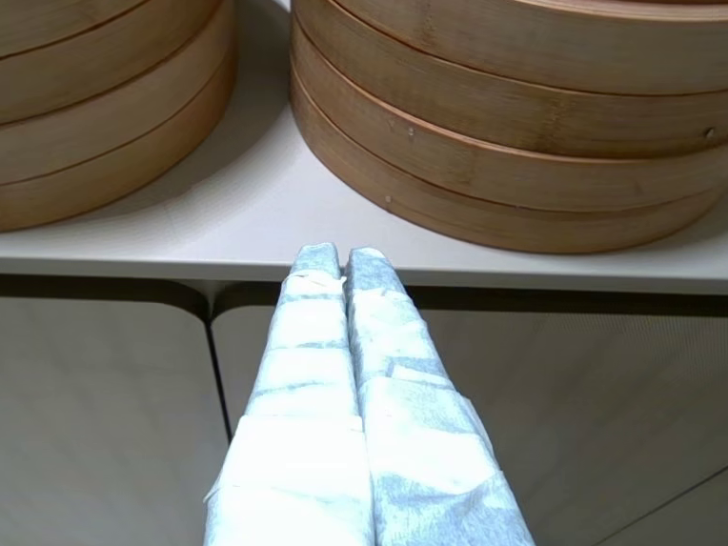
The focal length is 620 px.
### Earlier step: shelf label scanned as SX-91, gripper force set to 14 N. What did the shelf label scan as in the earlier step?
SX-91

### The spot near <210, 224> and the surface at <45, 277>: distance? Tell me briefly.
Somewhere around 102 mm.

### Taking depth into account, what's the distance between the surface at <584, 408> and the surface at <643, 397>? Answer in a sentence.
It's about 40 mm.

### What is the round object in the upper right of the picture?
A stack of bamboo steamers

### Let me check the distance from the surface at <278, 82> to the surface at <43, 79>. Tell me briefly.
About 172 mm.

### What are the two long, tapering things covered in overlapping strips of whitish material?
Wrapped gripper fingers

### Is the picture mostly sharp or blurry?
Sharp

